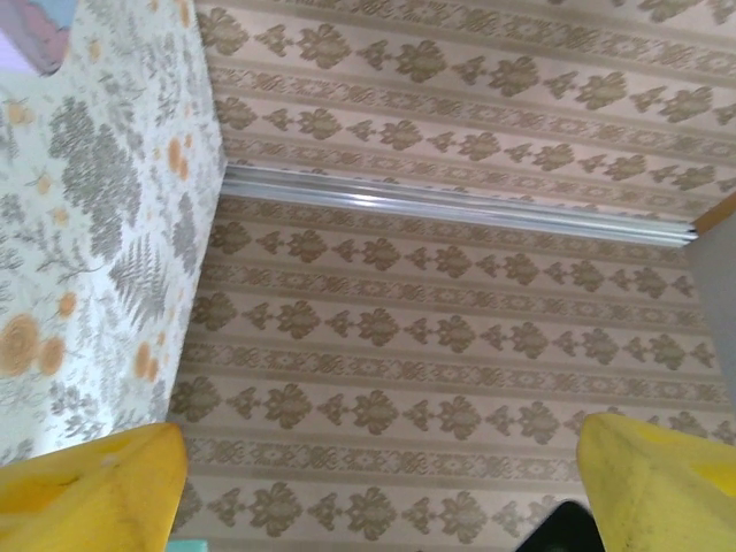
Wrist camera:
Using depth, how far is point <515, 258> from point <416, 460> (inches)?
~16.6 inches.
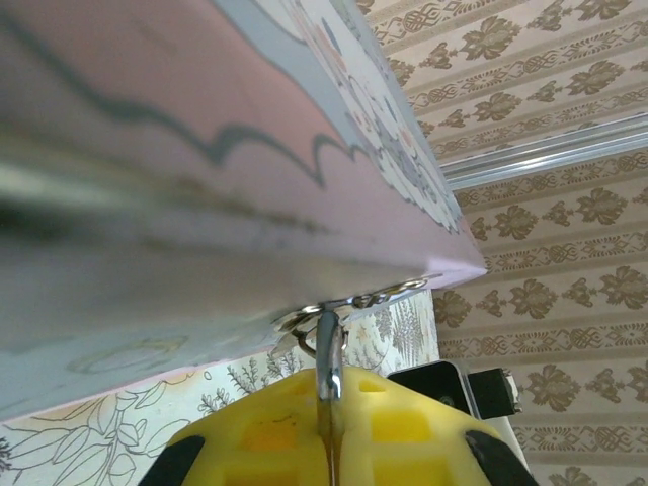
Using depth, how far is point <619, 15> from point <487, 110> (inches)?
~7.6 inches.
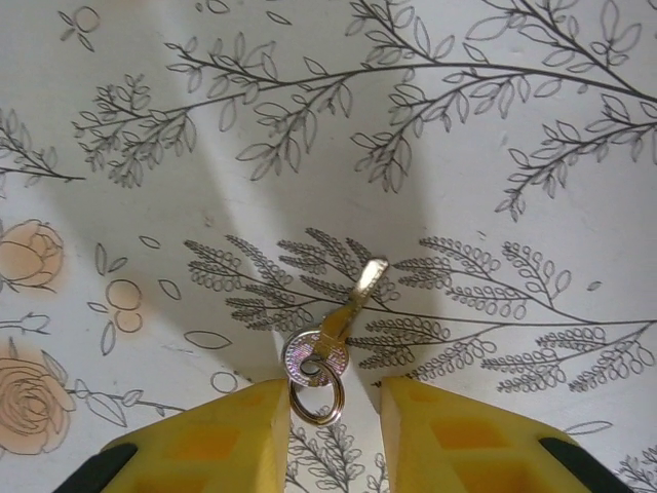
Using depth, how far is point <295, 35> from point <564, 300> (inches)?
~3.3 inches.
